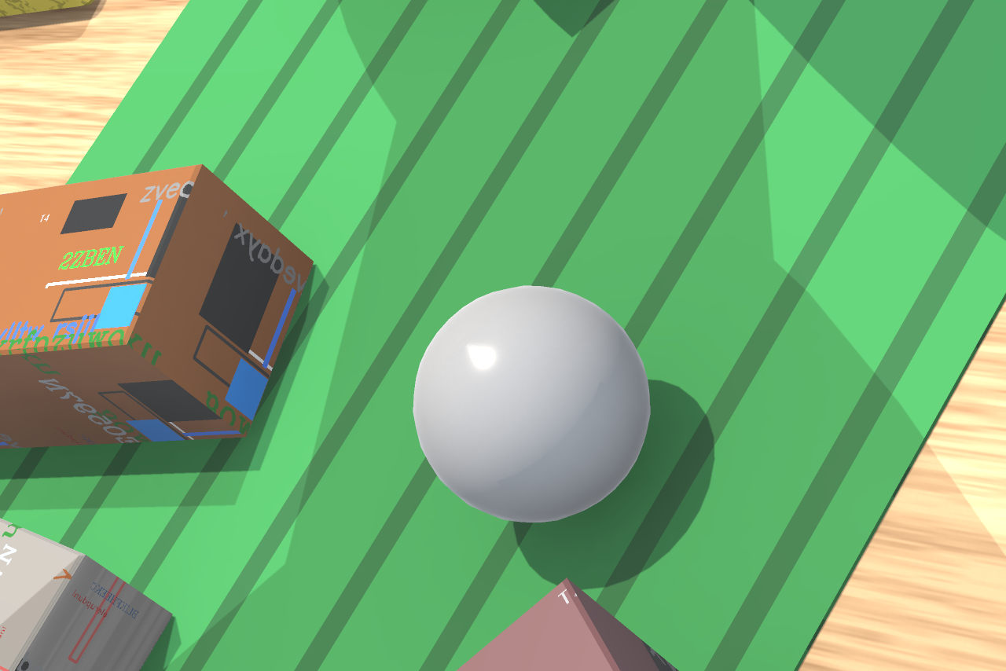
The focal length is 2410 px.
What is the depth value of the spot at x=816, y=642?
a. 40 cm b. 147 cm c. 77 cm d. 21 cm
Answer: a
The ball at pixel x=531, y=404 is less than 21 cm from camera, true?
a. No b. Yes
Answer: a
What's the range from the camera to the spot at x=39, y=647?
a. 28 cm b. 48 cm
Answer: b
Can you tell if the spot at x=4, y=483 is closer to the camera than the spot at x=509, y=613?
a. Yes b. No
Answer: b
